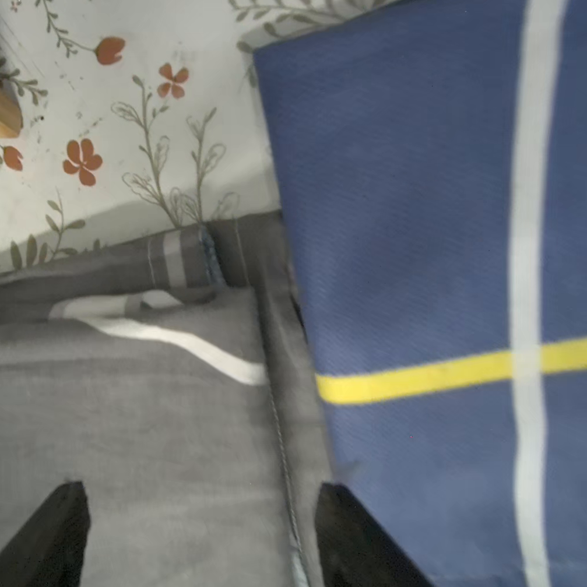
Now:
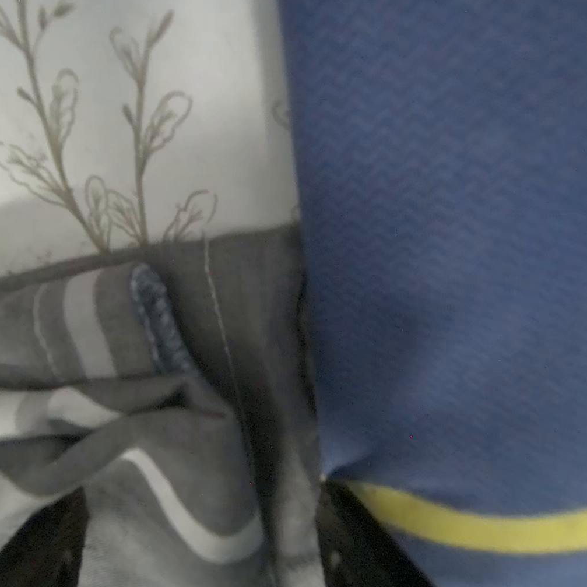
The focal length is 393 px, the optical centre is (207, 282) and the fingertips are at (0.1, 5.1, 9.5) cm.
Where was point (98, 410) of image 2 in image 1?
[172, 299]
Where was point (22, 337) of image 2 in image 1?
[140, 260]
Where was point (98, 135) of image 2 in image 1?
[178, 167]
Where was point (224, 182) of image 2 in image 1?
[243, 188]
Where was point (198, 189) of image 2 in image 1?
[229, 191]
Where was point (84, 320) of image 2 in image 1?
[173, 253]
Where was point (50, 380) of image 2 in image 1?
[148, 286]
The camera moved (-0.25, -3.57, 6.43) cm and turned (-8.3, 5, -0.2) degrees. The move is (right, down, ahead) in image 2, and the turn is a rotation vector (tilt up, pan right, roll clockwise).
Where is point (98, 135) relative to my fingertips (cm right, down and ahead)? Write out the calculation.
Match in image 1: (178, 167)
Lens distortion: small
With the camera's turn undone = (178, 167) rotated by (8.3, -5, 0.2) degrees = (141, 100)
Shift in x = 141 − 98 = 43 px
Pixels from centre = 141 − 207 = -66 px
Depth = (focal length × move right − pixels from centre × move ahead) ÷ shift = (393 × (-0.25) − (-66) × 6.43) ÷ 43 = (-98.25 − (-424.38)) ÷ 43 = 326.13 ÷ 43 = 7.6 cm
Right of the camera ≈ -2.1 cm
Down from the camera ≈ -2.6 cm
Offset = (right, down, depth) − fingertips = (-2.1, -2.6, 7.6) − (0.1, 5.1, 9.5) = (-2.2, -7.7, -1.9) cm
Between the fingers? no
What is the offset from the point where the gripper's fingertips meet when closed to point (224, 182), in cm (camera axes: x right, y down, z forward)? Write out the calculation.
Match in image 1: (243, 188)
Lens distortion: small, but non-square pixels can throw off triangulation
Depth by eye ≈ 7.5 cm
Right of the camera = (x − centre x) × depth ÷ focal length = (224 − 207) × 7.5 ÷ 393 = 0.3 cm
Down from the camera = (y − centre y) × depth ÷ focal length = (182 − 282) × 7.5 ÷ 393 = -1.9 cm
Offset = (right, down, depth) − fingertips = (0.3, -1.9, 7.5) − (0.1, 5.1, 9.5) = (0.2, -7.0, -2.0) cm
Between the fingers? no
